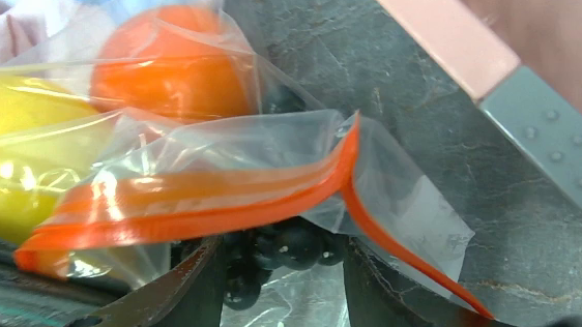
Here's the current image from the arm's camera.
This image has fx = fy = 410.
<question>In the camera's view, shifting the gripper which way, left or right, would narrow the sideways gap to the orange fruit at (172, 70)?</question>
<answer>left</answer>
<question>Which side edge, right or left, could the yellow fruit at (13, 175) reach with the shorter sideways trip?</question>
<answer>left</answer>
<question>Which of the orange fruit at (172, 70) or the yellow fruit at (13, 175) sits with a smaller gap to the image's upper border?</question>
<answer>the orange fruit</answer>
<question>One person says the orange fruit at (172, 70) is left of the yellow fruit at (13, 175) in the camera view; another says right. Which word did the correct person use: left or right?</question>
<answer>right</answer>
